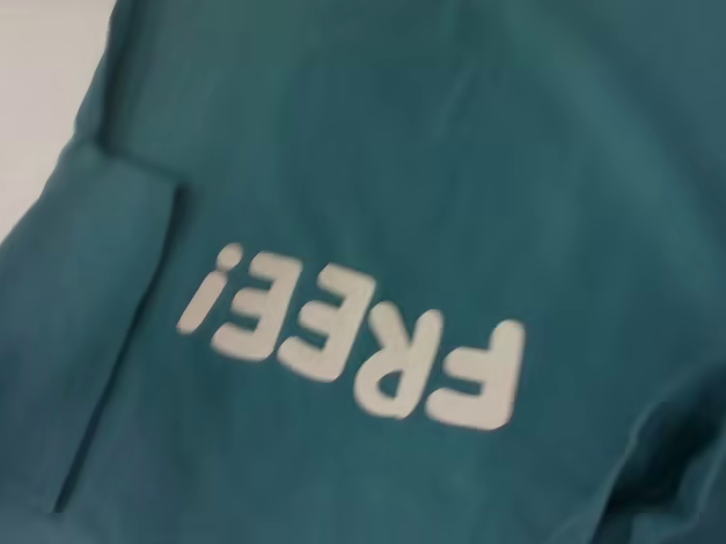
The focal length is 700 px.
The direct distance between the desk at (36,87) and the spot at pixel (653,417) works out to 44.3 cm.
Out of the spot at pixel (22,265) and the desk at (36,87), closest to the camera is the spot at pixel (22,265).
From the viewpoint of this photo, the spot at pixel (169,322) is 36.6 cm away.
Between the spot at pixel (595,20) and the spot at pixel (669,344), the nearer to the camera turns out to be the spot at pixel (669,344).
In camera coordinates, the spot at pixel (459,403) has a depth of 29.1 cm.
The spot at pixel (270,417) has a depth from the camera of 32.3 cm.
